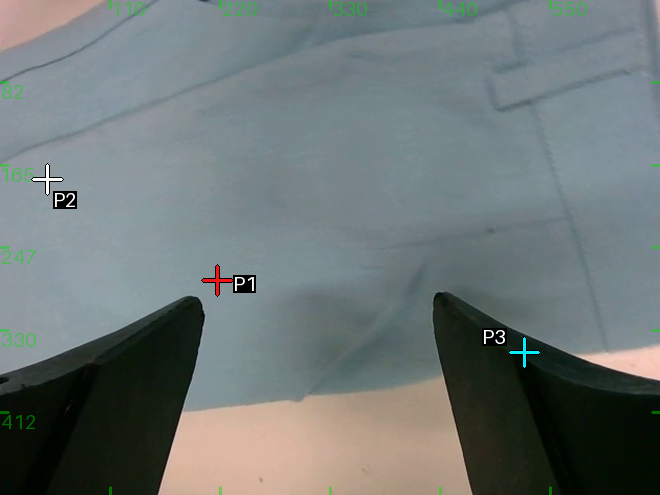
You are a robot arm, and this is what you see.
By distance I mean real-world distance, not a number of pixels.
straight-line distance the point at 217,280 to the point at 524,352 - 8.2in
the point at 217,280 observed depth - 10.4in
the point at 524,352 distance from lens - 3.5in
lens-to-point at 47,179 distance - 11.1in
